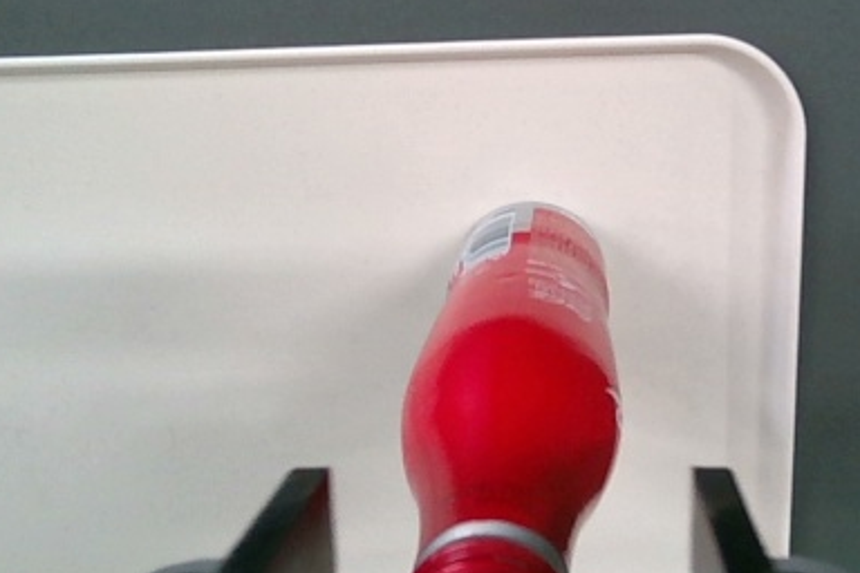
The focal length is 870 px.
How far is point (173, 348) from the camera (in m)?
0.309
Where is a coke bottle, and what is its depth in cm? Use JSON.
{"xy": [511, 442], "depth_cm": 15.5}
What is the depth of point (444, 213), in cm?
29.9
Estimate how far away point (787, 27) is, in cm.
28.6
